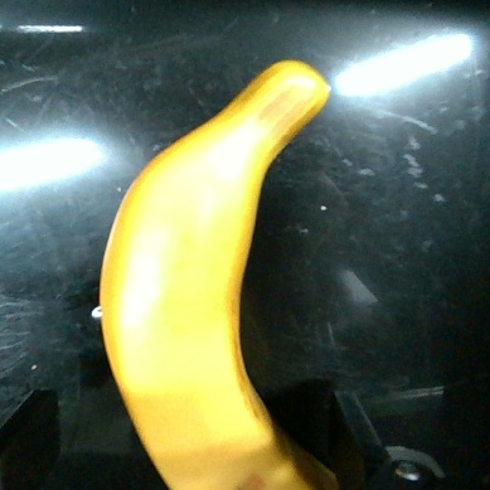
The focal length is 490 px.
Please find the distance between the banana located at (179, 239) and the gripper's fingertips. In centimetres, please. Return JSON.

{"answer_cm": 7.8}

